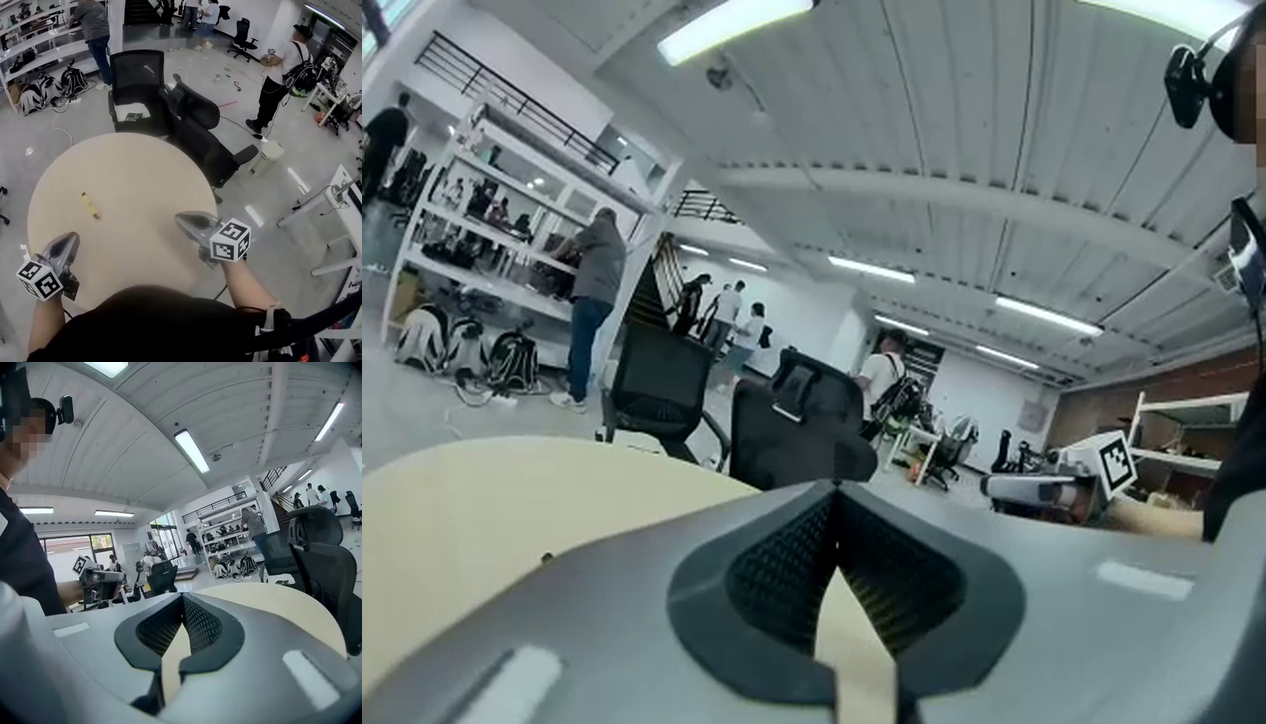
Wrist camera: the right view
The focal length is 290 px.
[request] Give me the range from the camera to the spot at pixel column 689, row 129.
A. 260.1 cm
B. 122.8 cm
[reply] A
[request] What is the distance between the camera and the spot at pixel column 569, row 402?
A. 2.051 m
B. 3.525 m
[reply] A
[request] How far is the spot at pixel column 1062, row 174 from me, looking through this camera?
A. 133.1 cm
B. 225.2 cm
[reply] A
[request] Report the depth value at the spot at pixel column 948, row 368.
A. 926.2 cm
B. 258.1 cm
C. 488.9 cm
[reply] C
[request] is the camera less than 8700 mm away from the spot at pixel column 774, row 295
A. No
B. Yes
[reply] B
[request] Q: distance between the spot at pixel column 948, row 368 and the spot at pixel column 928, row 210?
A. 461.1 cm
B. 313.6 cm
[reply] B
